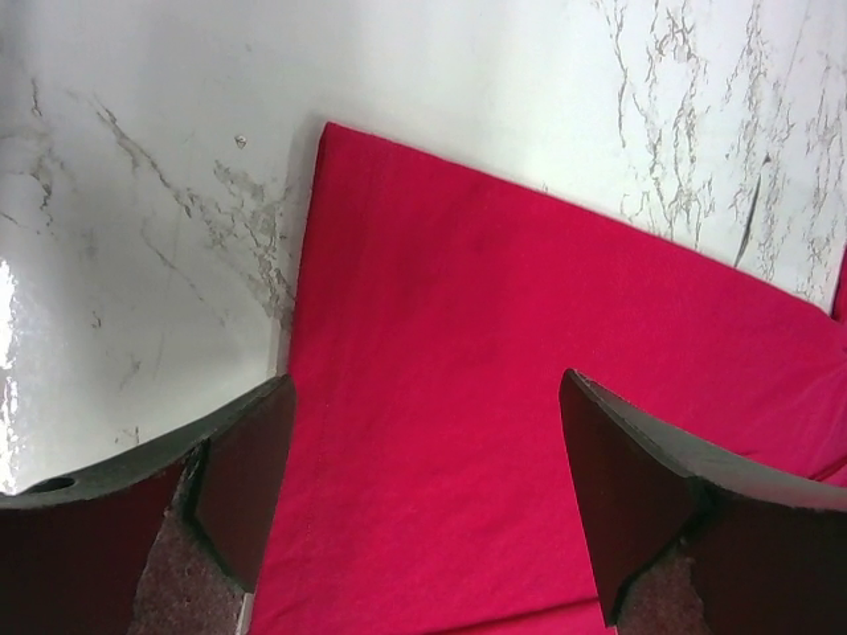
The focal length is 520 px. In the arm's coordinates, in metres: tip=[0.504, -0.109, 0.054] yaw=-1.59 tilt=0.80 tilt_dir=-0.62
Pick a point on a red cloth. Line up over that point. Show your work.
Red cloth: at (457, 285)
Going straight down, the gripper lands at: (371, 350)
Gap right in the image ≈ 0.035 m
Gap up in the image ≈ 0.020 m
Image right, in the arm's axes = (cos(yaw), sin(yaw)) = (cos(-1.59), sin(-1.59)) = (-0.019, -1.000)
Image up, in the arm's axes = (-sin(yaw), cos(yaw)) = (1.000, -0.019)
Move = gap right × image right + gap up × image up = 0.035 × (-0.019, -1.000) + 0.020 × (1.000, -0.019) = (0.019, -0.035) m
New position = tip + move = (0.504, -0.109) + (0.019, -0.035) = (0.523, -0.144) m
Length of the move = √(0.019² + (-0.035)²) = 0.040 m
Lined up before moving (within 0.02 m)? 0.040 ≥ 0.02, so no
